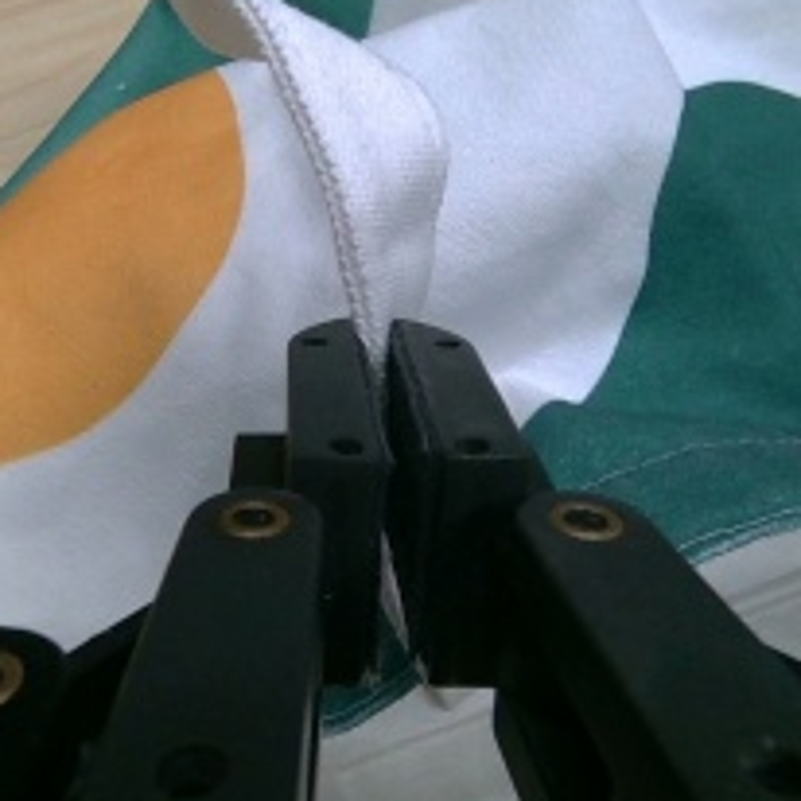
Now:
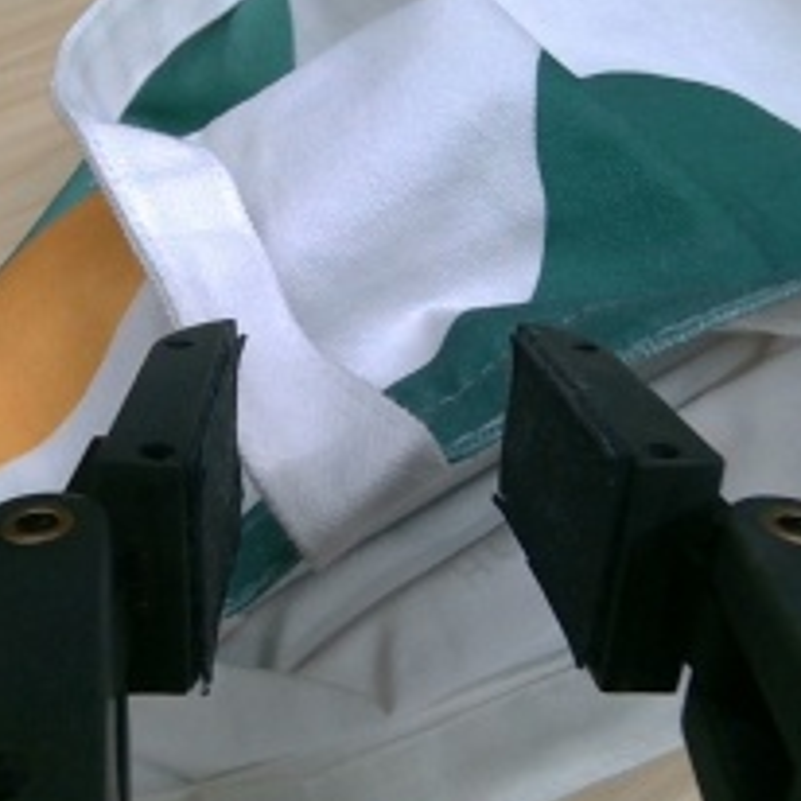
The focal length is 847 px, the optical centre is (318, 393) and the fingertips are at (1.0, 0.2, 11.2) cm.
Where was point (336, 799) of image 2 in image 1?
[373, 795]
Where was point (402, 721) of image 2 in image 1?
[448, 711]
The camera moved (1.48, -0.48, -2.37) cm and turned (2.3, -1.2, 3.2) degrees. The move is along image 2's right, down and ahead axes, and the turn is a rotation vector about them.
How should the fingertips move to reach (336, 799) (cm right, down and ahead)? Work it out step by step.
In image 1: (373, 795)
Lens distortion: small
Corrected for the turn = (373, 795) rotated by (-2.3, 1.2, -3.2) degrees = (416, 834)
Shift in x = 416 - 336 = 80 px
Pixels from centre = 416 - 318 = 98 px
Depth = (focal length * move right - pixels from centre * move ahead) / shift = (847 * 1.48 - 98 * (-2.37)) / 80 = (1253.56 - (-232.26)) / 80 = 1485.82 / 80 = 18.6 cm
Right of the camera = (x - centre x) * depth / focal length = (336 - 318) * 18.6 / 847 = 0.4 cm
Down from the camera = (y - centre y) * depth / focal length = (799 - 393) * 18.6 / 847 = 8.9 cm
From the fingertips = (right, down, depth) - fingertips = (0.4, 8.9, 18.6) - (1.0, 0.2, 11.2) = (-0.6, 8.7, 7.4) cm
Would the fingertips close on that exact spot? no
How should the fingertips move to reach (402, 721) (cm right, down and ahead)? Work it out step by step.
In image 1: (448, 711)
Lens distortion: small
Corrected for the turn = (448, 711) rotated by (-2.3, 1.2, -3.2) degrees = (487, 743)
Shift in x = 487 - 402 = 85 px
Pixels from centre = 487 - 318 = 169 px
Depth = (focal length * move right - pixels from centre * move ahead) / shift = (847 * 1.48 - 169 * (-2.37)) / 85 = (1253.56 - (-400.53)) / 85 = 1654.09 / 85 = 19.5 cm
Right of the camera = (x - centre x) * depth / focal length = (402 - 318) * 19.5 / 847 = 1.9 cm
Down from the camera = (y - centre y) * depth / focal length = (721 - 393) * 19.5 / 847 = 7.6 cm
From the fingertips = (right, down, depth) - fingertips = (1.9, 7.6, 19.5) - (1.0, 0.2, 11.2) = (0.9, 7.4, 8.3) cm
Would the fingertips close on that exact spot? no
